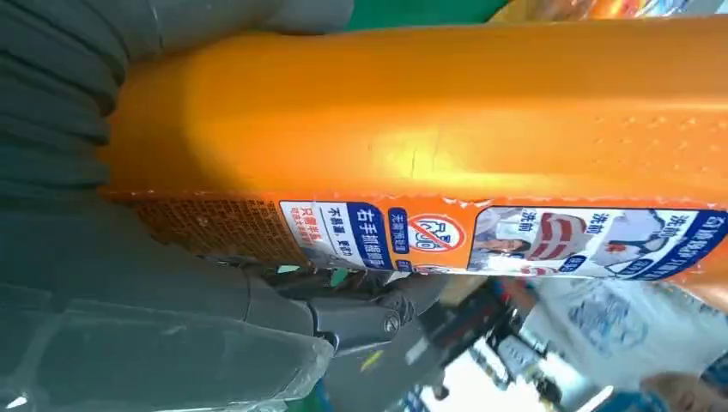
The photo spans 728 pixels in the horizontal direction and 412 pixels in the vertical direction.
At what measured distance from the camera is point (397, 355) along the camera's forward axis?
98.4cm
